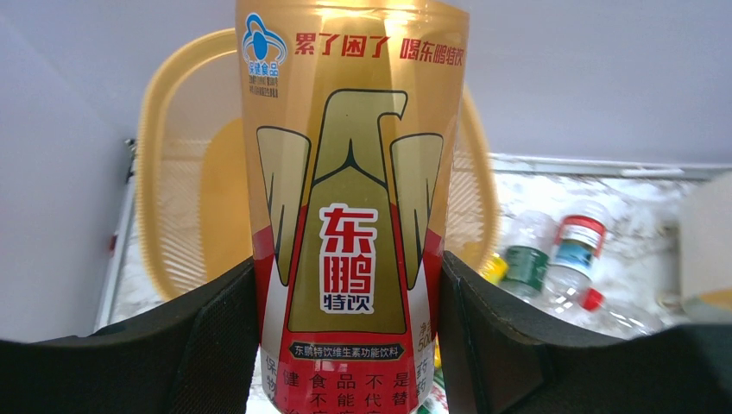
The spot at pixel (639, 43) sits 40.4 centimetres from the camera.
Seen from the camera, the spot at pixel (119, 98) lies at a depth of 48.9 centimetres.
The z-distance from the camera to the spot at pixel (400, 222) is 9.9 centimetres.
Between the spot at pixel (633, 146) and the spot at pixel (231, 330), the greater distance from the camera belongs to the spot at pixel (633, 146).
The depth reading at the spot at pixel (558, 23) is 37.6 centimetres.
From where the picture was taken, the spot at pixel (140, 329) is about 7.2 centimetres away.
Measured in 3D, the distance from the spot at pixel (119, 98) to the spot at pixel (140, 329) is 53.4 centimetres.
